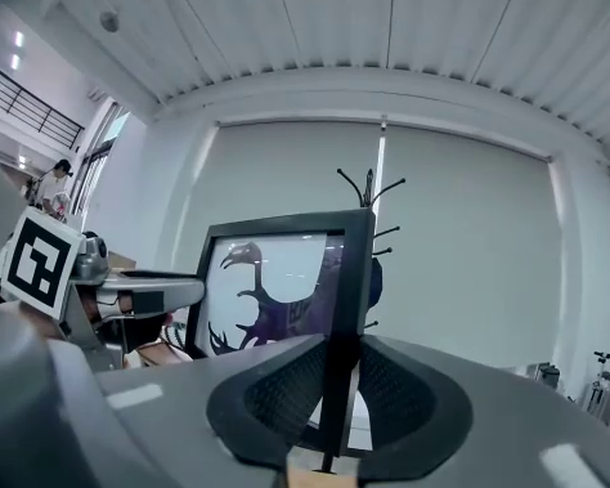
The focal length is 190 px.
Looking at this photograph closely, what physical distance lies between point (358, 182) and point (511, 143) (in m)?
1.456

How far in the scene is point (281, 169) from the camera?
1564 millimetres

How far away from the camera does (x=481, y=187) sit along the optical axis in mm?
1068

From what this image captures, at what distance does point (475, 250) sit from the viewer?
1.028 meters

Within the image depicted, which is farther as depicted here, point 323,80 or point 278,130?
point 278,130

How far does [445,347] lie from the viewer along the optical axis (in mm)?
990

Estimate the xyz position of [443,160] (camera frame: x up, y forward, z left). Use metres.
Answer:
(0.666, 1.191, -1.046)

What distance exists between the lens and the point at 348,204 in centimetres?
135.3

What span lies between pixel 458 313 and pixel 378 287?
33.14 inches

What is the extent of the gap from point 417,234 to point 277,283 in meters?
1.298

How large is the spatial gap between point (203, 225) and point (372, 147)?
61.81 inches

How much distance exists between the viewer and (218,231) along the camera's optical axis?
22.3cm

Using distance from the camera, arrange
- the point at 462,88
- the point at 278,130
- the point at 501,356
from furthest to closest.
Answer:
the point at 278,130
the point at 462,88
the point at 501,356

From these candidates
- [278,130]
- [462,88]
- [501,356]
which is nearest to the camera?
[501,356]

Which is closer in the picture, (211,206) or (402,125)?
(402,125)

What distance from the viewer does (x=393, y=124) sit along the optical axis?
4.409 ft

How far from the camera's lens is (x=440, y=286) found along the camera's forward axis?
3.515ft

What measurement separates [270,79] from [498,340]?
281.1cm

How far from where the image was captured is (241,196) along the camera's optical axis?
1.628 m

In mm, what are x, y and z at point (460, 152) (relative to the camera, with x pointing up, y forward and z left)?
(754, 1155, -1208)

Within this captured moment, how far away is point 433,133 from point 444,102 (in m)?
0.274

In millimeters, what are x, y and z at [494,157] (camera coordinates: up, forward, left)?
(741, 1053, -1535)

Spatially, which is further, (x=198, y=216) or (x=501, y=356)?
(x=198, y=216)
